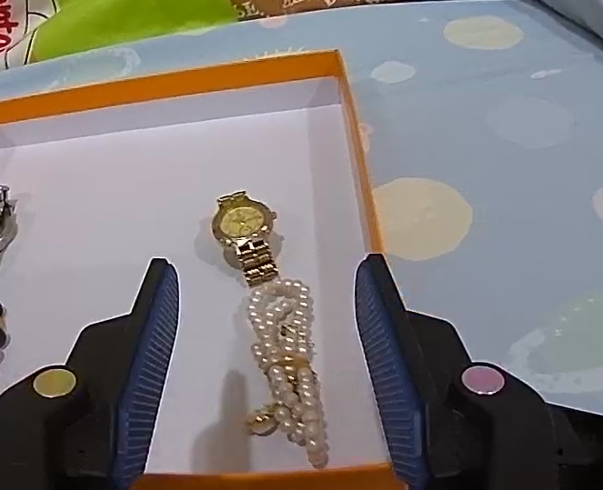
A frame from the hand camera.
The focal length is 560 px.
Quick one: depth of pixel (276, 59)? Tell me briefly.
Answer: Along the camera's viewing axis, pixel (276, 59) is 26.7 cm out.
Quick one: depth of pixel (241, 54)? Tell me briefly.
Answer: Along the camera's viewing axis, pixel (241, 54) is 33.0 cm out.
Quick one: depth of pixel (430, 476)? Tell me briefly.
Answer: Along the camera's viewing axis, pixel (430, 476) is 7.3 cm out.
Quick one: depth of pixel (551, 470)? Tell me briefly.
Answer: Along the camera's viewing axis, pixel (551, 470) is 6.5 cm out.
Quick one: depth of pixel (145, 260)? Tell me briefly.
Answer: Along the camera's viewing axis, pixel (145, 260) is 22.1 cm out.
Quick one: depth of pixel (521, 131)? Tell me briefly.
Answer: Along the camera's viewing axis, pixel (521, 131) is 24.7 cm out.
